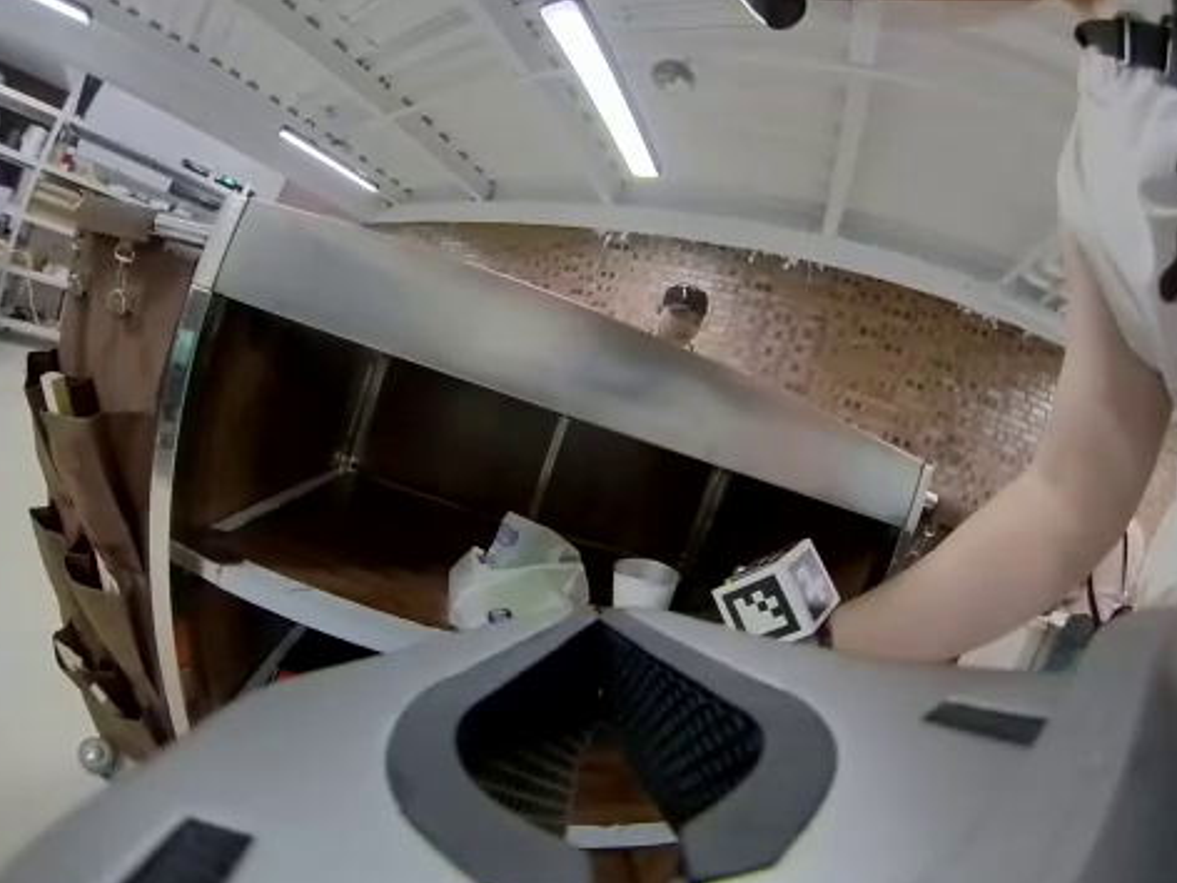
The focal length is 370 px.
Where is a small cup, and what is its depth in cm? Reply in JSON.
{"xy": [644, 584], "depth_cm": 39.3}
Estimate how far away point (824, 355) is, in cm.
195.1
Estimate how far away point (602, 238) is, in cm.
261.5
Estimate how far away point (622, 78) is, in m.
1.30
